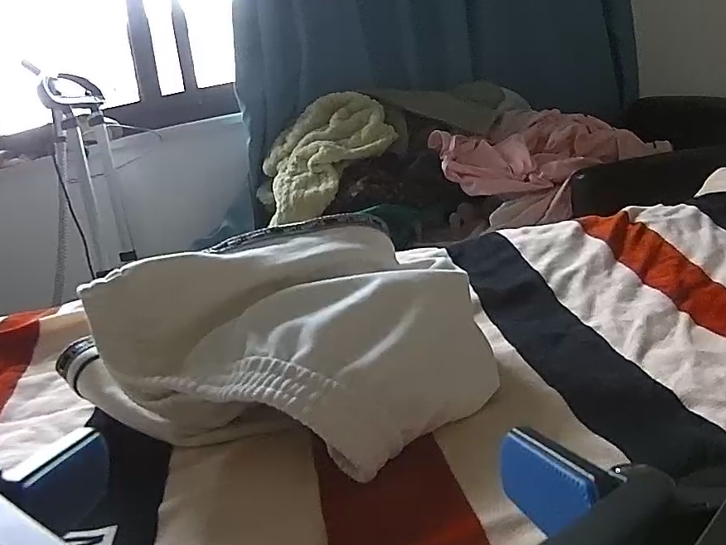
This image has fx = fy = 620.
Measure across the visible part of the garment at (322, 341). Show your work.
Real size ≈ 35.9 cm
Edges: (80, 294), (496, 376)
Size in the image = √((496 − 80)² + (376 − 294)²) = 424 px
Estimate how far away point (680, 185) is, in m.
1.241
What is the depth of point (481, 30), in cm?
183.7
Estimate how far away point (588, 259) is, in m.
0.724
